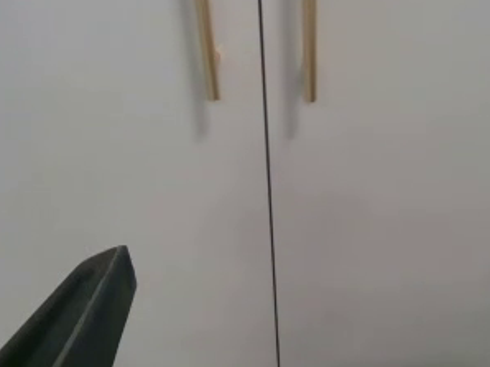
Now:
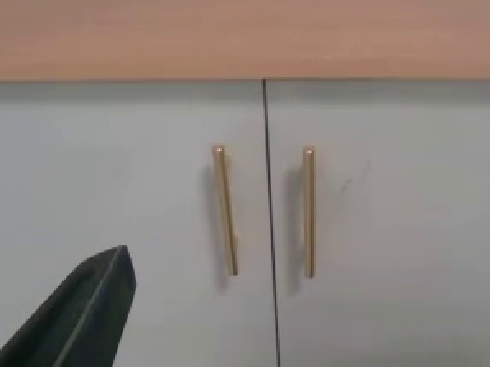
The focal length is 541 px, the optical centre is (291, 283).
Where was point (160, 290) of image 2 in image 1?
[125, 134]
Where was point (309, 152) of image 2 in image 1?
out of view
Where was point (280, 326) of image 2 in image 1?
[274, 189]
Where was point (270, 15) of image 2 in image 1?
out of view
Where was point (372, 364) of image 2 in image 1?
[385, 246]
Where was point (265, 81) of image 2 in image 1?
out of view
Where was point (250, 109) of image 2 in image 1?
out of view
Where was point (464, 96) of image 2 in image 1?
out of view
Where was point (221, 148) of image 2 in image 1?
out of view
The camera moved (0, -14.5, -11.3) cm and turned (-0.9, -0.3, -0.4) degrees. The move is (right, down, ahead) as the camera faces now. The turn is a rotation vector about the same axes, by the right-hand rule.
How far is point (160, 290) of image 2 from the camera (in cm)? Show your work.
Match in image 1: (125, 134)
Lens distortion: small
With the camera's turn undone = (125, 134) rotated by (0.9, 0.3, 0.4) degrees = (128, 124)
Disparity in y = 124 − 290 = -166 px
Pixels from centre = 124 − 283 = -159 px
Depth = (focal length × move down − pixels from centre × move ahead) / disparity = (541 × (-14.5) − (-159) × (-11.3)) / (-166) = (-7844.5 − 1796.7) / (-166) = -9641.2 / (-166) = 58.1 cm
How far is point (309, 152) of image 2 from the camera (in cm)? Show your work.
Match in image 1: out of view, so can't triangulate
Depth by eye ≈ 45.7 cm
